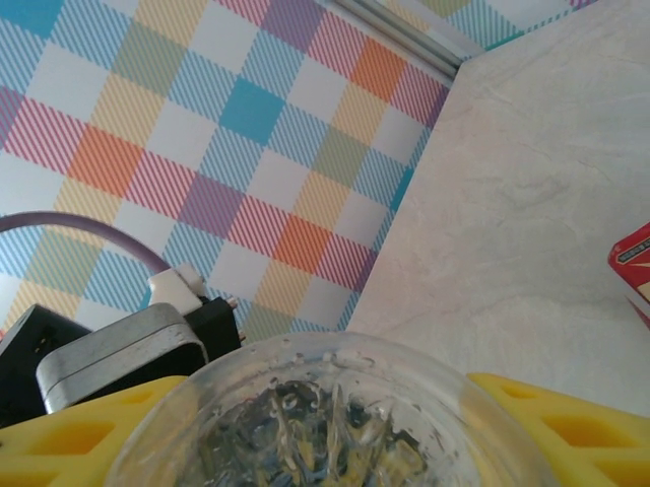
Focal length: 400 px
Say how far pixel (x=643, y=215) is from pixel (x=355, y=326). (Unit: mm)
440
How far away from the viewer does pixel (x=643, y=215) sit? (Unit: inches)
12.7
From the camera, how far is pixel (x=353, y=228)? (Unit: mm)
754
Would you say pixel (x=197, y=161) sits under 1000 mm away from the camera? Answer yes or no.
yes
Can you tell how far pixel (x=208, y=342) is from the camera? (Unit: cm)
12.8
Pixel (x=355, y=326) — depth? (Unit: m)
0.677
